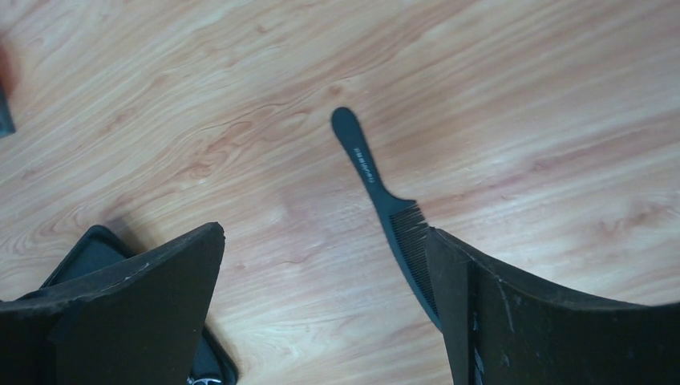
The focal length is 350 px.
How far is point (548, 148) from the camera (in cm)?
23.7
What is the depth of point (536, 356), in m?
0.065
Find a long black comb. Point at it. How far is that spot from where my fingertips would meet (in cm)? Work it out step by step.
Where the fingertips would meet: at (322, 232), depth ≈ 14.9 cm
Long black comb: at (400, 214), depth ≈ 27.3 cm
Ahead = object depth - fingertip depth = 27.3 - 14.9 = 12.4 cm
Right of the fingertips ≈ 5.7 cm
Down from the fingertips ≈ 0.1 cm
Straight-line distance = sqrt(ahead^2 + right^2 + down^2) = sqrt(12.4^2 + 5.7^2 + 0.1^2) = 13.6 cm
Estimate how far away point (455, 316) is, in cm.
10.9
